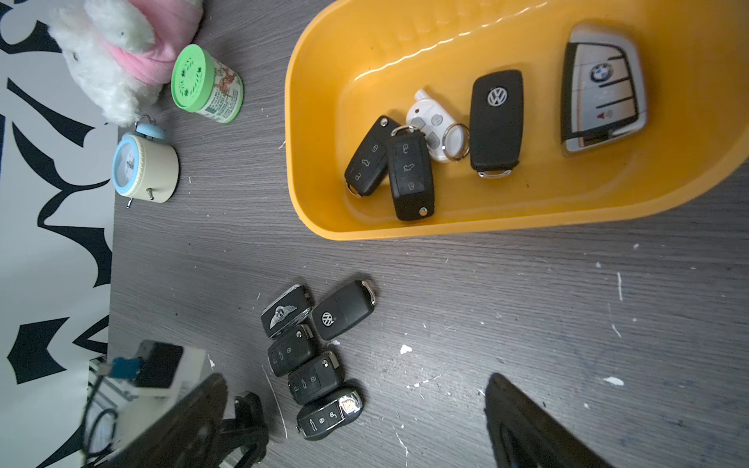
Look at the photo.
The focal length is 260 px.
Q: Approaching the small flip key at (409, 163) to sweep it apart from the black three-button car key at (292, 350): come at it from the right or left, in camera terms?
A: left
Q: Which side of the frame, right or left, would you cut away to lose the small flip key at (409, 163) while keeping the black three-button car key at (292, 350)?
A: right
